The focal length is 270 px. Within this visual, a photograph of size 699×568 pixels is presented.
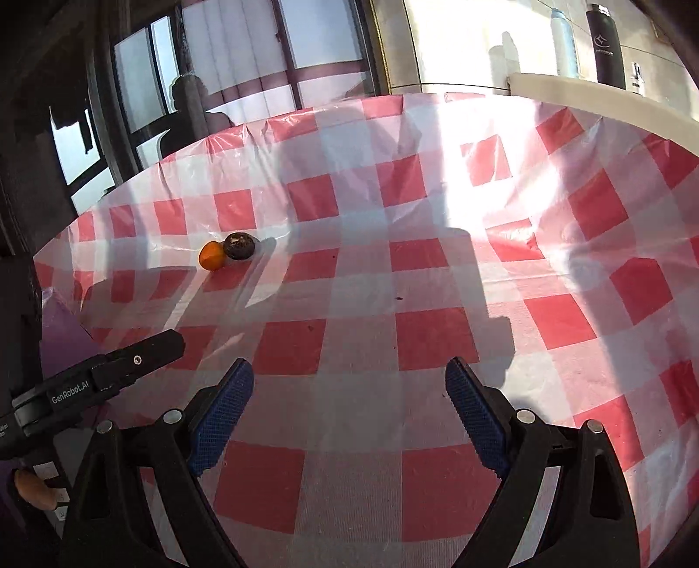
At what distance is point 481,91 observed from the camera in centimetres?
35.5

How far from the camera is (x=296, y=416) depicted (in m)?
0.160

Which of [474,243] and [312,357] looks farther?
[474,243]

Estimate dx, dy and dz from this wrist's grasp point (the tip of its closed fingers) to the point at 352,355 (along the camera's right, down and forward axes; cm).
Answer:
(0.0, 1.0, 6.2)

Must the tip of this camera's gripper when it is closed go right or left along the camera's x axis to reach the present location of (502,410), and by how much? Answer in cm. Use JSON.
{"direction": "right", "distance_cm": 4.7}

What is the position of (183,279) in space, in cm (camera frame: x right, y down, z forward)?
(-23.8, -1.6, 33.0)

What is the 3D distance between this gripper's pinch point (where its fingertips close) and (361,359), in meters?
0.059

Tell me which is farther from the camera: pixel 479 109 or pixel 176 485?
pixel 479 109

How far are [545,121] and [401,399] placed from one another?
34.2 cm

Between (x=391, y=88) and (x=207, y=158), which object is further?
(x=391, y=88)

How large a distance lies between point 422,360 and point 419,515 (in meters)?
0.104

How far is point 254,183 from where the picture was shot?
305mm

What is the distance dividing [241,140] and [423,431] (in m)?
0.346

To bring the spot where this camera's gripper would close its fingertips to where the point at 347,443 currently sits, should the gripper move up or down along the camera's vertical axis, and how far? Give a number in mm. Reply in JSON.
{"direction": "down", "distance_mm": 53}

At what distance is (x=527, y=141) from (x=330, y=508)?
388 millimetres

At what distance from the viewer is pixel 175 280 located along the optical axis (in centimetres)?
33.1

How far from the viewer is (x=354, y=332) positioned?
0.681 feet

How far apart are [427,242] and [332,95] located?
1.451 ft

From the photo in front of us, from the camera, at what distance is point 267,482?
125mm

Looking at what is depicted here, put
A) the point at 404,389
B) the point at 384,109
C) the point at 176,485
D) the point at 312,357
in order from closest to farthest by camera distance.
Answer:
the point at 176,485 → the point at 404,389 → the point at 312,357 → the point at 384,109

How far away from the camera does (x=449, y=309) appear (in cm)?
20.7

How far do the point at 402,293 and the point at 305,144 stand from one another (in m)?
0.208

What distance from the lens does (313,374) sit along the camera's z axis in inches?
7.23

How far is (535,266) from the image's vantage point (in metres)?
0.226

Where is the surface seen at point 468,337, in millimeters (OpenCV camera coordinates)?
(86, 34, 183)

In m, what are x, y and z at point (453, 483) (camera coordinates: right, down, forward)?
(0.055, 0.103, 0.109)

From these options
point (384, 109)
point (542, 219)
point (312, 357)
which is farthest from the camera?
point (384, 109)
